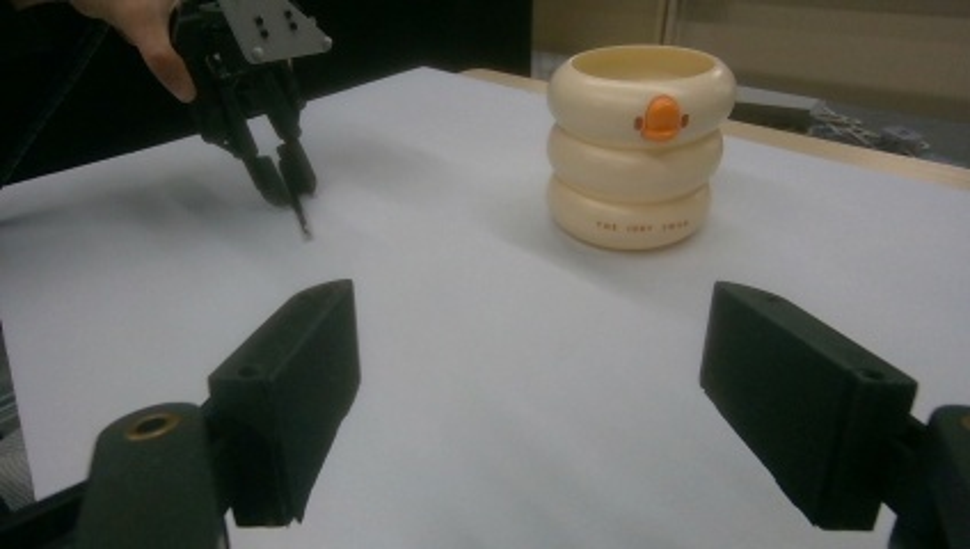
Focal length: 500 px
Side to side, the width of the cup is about 0.10 meters.
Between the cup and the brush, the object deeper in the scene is the brush.
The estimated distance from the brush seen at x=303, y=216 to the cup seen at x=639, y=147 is 0.24 meters.
